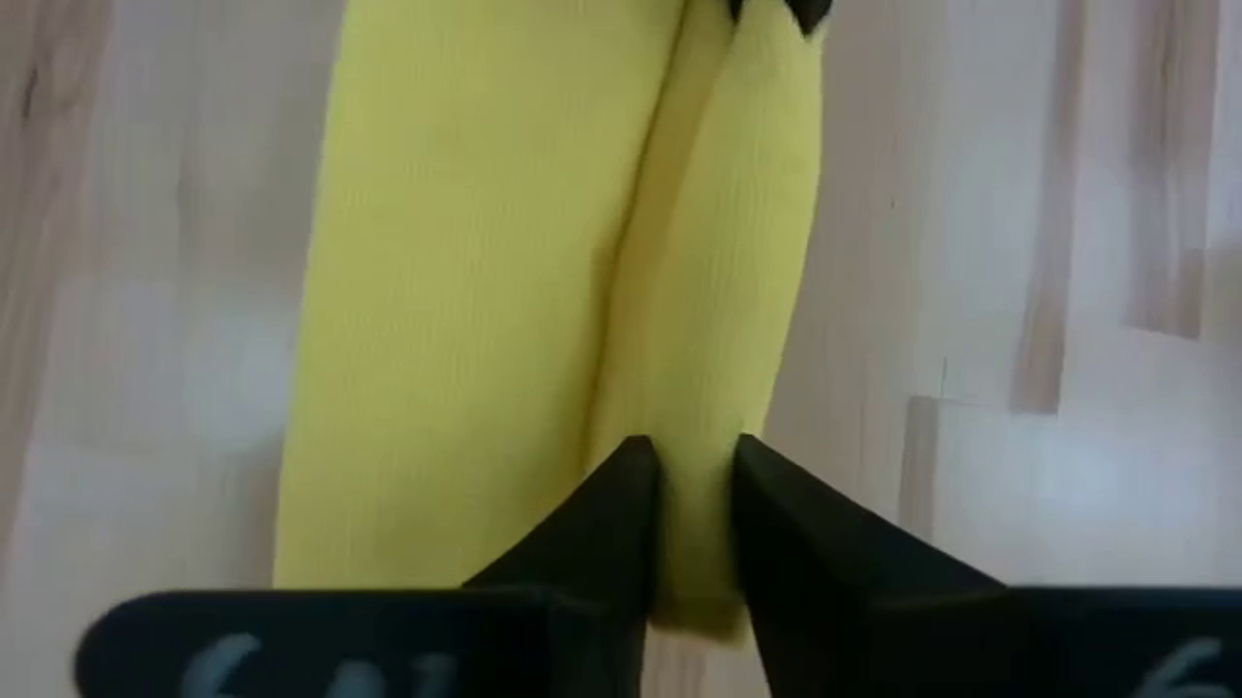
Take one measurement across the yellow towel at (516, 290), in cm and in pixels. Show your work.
Physical span ≈ 8.8 cm
Endpoints: (310, 265), (785, 324)
Apparent span = √((785 - 310)² + (324 - 265)²) = 479 px
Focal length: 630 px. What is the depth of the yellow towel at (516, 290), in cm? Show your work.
Depth = focal length · physical span / apparent span = 630 · 8.8 / 479 = 11.6 cm
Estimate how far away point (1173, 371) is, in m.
0.166
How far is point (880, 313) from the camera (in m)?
0.148
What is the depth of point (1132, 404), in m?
0.163
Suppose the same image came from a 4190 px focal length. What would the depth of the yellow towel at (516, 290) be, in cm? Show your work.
Depth = focal length · physical span / apparent span = 4190 · 8.8 / 479 = 77.0 cm
